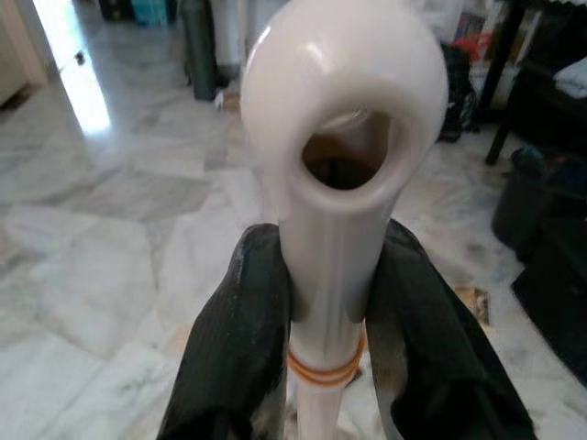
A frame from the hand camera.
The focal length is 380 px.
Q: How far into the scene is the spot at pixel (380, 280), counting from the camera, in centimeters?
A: 7.9 centimeters
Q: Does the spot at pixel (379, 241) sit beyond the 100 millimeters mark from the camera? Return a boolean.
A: false
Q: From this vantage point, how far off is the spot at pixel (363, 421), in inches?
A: 31.6 inches
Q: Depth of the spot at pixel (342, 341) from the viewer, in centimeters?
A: 9.7 centimeters
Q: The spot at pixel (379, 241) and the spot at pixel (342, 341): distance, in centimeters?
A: 3.7 centimeters
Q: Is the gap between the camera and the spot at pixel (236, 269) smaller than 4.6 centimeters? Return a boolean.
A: false
